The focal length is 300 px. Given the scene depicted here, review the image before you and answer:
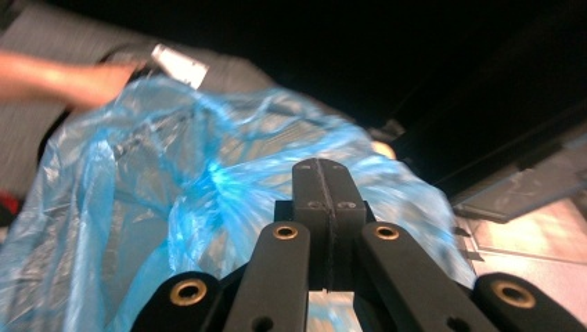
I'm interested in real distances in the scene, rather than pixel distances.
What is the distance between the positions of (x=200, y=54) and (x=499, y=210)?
70.80 inches

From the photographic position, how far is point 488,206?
65.42 inches

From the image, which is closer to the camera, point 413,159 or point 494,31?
point 494,31

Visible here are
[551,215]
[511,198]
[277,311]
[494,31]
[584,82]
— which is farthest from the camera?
[551,215]

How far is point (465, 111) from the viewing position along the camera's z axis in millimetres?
1362

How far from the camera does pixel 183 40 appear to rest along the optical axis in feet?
4.16

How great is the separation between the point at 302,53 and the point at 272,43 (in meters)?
0.14

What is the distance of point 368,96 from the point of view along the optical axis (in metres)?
1.56

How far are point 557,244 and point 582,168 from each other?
3.350 ft

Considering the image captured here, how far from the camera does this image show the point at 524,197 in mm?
1578

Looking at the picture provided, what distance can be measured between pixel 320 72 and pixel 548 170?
3.740 feet

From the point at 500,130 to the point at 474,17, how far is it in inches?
18.66

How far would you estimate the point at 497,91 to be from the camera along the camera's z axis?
124.9 centimetres

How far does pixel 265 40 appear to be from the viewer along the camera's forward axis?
127.9cm

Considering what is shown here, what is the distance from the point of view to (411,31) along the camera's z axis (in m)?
1.26

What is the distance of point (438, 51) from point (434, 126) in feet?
1.19

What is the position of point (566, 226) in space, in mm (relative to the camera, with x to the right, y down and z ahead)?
(2074, 458, 2261)

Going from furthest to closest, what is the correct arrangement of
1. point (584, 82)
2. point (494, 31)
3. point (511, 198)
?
point (511, 198)
point (494, 31)
point (584, 82)

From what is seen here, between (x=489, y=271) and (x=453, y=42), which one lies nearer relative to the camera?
(x=453, y=42)

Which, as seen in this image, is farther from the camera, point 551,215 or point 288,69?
point 551,215

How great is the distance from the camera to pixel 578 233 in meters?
2.27

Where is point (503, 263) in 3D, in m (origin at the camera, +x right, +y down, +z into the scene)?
(1.203, 0.560, 1.705)

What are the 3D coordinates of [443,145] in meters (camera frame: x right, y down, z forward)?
(0.732, -0.096, 1.453)
